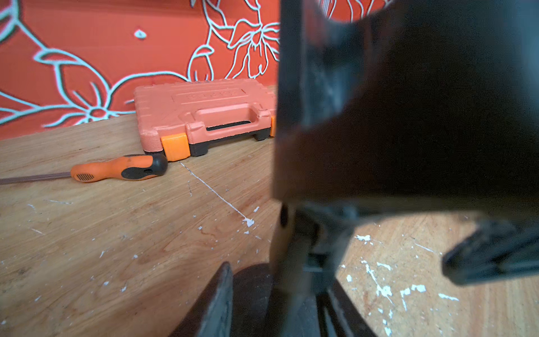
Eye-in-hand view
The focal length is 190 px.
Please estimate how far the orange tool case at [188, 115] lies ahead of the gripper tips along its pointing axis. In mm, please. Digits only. 246
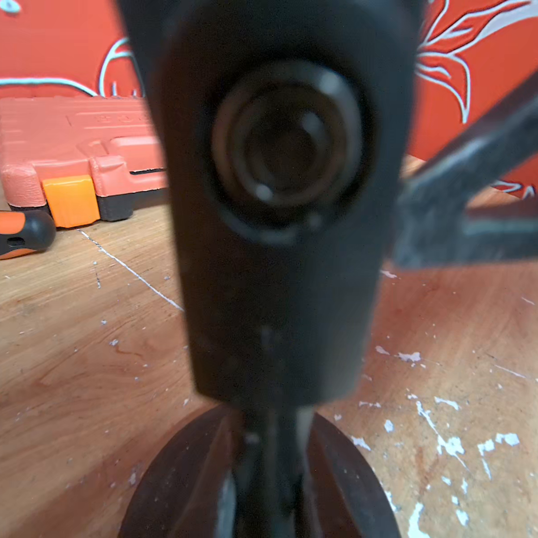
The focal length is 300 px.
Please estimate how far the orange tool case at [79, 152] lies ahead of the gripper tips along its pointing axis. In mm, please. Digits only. 205
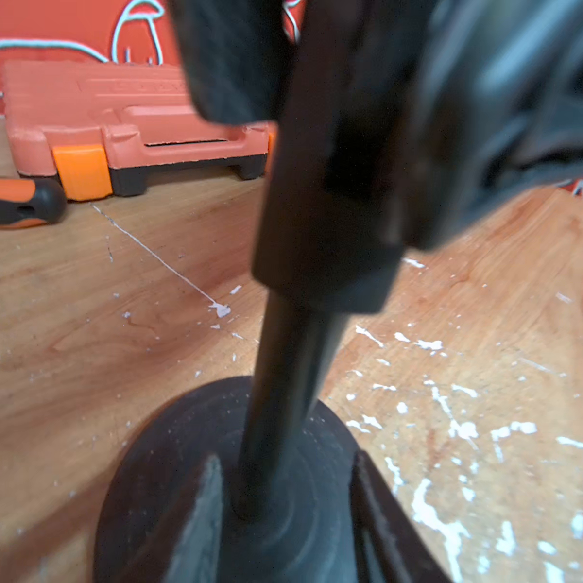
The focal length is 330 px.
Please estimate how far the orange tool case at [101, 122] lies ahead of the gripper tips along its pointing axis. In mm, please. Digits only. 225
